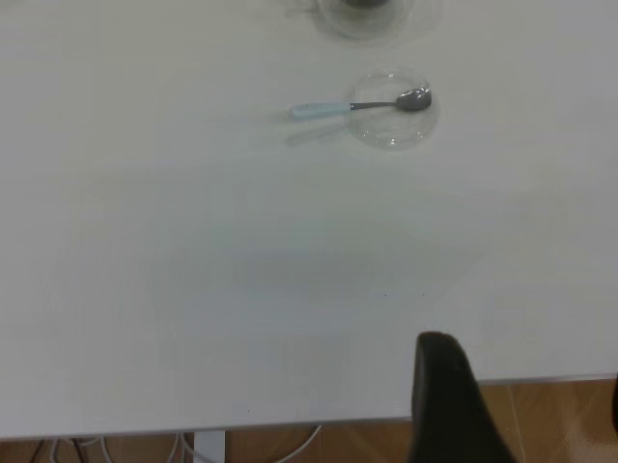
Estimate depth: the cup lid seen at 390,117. 0.559m
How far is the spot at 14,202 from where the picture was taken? 0.521m
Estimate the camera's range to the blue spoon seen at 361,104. 0.563m
